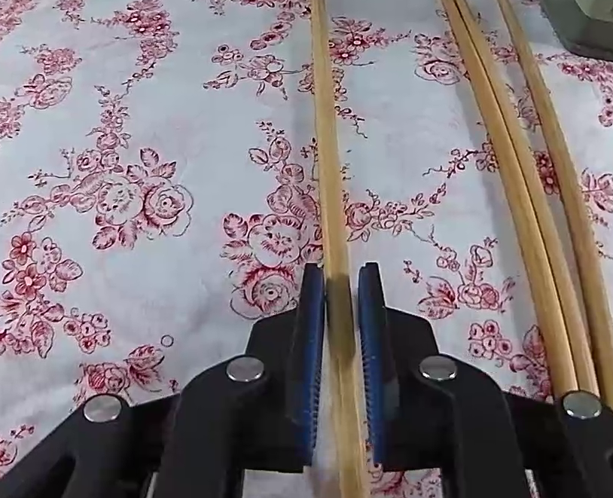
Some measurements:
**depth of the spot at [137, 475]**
About 6.5 cm

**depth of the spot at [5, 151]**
About 15.2 cm

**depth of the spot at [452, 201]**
About 15.0 cm

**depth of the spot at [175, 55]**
About 18.1 cm

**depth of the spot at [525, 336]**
About 12.8 cm

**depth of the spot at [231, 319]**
About 12.9 cm

